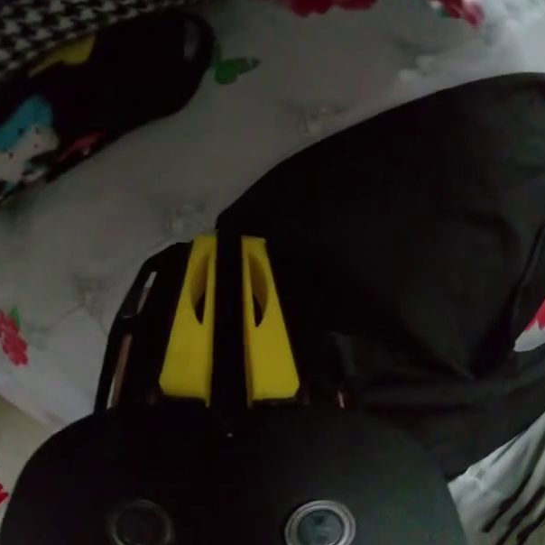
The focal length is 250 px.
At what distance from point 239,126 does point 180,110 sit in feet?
0.197

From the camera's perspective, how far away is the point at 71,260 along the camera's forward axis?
228 millimetres

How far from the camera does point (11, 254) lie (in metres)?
0.226

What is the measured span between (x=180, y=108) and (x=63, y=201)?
170mm

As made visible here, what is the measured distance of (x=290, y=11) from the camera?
16.7 cm

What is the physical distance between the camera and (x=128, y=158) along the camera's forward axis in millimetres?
203

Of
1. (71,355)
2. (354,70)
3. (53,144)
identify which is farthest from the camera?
(71,355)

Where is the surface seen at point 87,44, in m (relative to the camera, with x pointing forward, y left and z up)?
(0.092, 0.120, 0.150)

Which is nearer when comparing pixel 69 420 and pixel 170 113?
pixel 170 113

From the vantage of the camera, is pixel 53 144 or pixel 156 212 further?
pixel 156 212

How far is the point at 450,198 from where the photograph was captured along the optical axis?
0.212 m

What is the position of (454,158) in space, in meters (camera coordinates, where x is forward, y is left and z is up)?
(0.203, -0.189, 0.105)

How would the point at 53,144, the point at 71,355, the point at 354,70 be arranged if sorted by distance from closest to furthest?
the point at 53,144 → the point at 354,70 → the point at 71,355

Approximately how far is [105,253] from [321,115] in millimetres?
256

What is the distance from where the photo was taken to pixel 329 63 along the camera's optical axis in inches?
7.26

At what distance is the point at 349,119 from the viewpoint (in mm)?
199

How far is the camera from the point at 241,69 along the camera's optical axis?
18.5 cm

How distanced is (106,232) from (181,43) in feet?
0.647

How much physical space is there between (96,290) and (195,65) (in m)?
0.255

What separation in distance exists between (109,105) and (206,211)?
12.7 cm

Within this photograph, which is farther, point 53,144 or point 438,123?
point 438,123

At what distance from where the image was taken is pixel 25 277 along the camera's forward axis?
23.3 centimetres

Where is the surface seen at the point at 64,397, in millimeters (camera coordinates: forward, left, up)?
(272, 298, -203)
